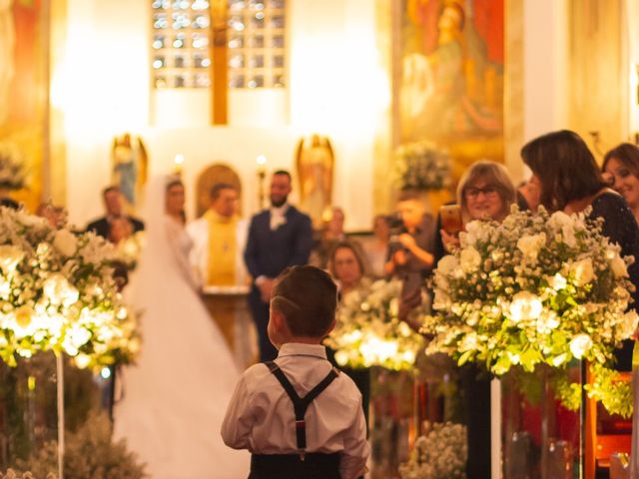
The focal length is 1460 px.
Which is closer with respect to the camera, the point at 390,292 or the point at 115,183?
the point at 390,292

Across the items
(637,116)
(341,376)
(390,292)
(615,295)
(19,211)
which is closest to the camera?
(341,376)

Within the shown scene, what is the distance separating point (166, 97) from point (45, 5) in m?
2.96

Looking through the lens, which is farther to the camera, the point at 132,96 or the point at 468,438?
the point at 132,96

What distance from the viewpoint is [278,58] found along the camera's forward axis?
23688mm

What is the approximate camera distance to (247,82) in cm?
2370

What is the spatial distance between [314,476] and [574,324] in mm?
1585

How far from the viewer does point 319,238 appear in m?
16.3

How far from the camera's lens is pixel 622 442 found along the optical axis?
19.0 feet

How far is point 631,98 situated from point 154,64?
38.0 feet

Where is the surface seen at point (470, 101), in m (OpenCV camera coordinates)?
(1.95, -1.79, 18.83)

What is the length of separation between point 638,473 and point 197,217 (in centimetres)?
1736

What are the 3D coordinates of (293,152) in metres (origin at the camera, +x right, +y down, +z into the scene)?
(-0.41, -1.35, 22.58)

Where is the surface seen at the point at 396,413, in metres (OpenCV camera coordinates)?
(0.43, 0.97, 8.15)

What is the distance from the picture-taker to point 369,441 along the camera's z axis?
8.07 meters

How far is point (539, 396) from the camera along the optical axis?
550 centimetres

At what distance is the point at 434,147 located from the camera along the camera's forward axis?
746 inches

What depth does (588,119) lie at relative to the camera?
14.0 metres

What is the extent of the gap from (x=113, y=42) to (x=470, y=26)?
673 centimetres

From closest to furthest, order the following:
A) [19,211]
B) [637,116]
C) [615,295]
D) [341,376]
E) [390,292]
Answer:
1. [341,376]
2. [615,295]
3. [19,211]
4. [390,292]
5. [637,116]

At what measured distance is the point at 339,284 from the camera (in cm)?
1020

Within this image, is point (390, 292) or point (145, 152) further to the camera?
point (145, 152)

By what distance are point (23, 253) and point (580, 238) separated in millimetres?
2309
